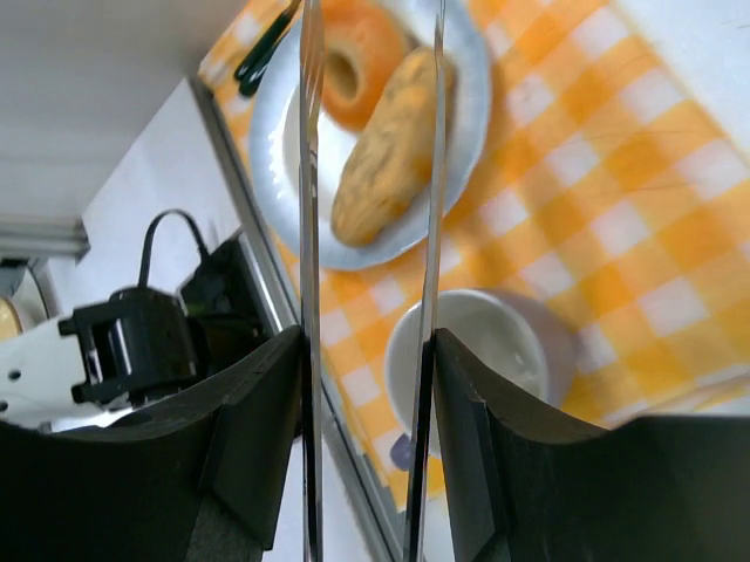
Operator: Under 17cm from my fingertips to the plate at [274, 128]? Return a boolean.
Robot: false
